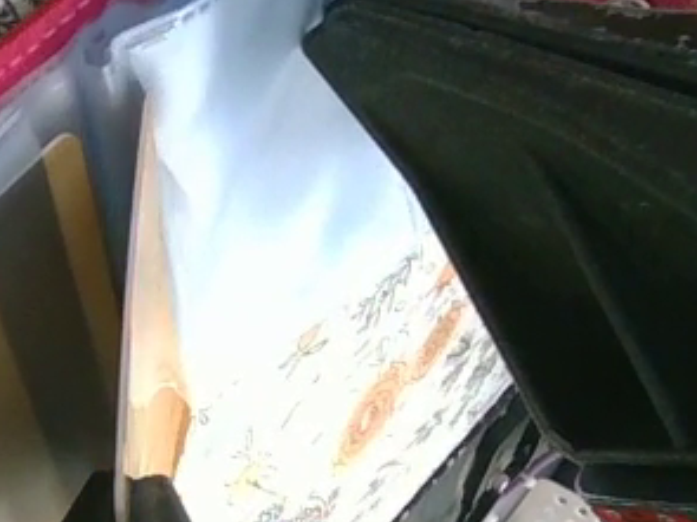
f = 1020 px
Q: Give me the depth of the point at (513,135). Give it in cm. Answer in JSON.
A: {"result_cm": 14.5}
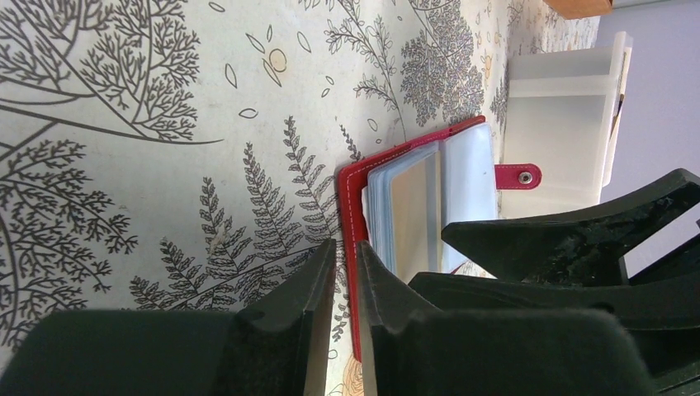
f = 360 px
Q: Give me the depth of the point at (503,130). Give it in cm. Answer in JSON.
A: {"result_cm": 31.8}
